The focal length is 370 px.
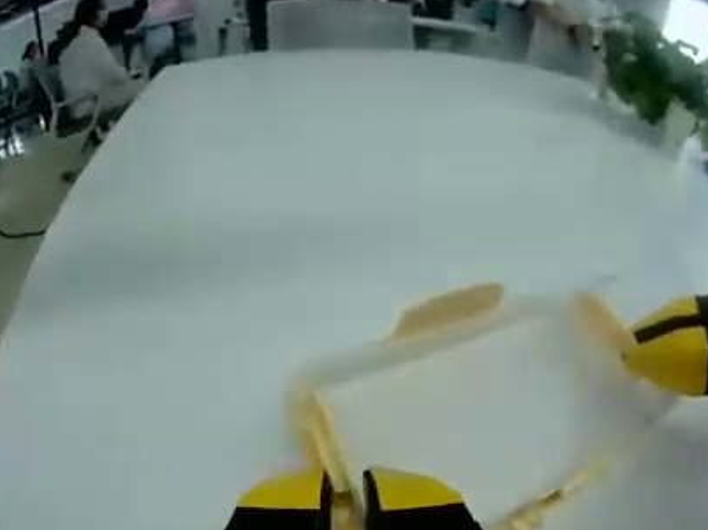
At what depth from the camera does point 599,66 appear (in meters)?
0.731

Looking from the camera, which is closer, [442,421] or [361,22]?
[442,421]

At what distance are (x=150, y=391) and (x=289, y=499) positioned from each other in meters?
0.124

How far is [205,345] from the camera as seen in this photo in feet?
0.627

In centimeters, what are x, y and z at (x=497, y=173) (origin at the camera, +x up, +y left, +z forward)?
(9.7, -14.9, 36.3)

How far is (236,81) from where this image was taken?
0.640 metres

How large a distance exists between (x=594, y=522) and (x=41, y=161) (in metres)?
3.779

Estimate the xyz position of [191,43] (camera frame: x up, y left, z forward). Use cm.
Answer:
(212.5, 150.0, 284.0)

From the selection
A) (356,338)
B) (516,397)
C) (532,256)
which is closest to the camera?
(516,397)

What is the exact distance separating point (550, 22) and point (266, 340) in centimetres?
168.0

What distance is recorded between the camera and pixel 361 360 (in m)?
0.185

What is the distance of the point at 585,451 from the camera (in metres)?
0.143

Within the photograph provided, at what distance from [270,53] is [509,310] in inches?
37.89

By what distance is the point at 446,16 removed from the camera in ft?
9.858

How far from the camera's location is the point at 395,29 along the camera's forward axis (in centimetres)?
94.8

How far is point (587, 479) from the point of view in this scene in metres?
0.134

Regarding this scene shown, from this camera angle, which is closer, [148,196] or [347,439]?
[347,439]

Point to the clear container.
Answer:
(467, 398)
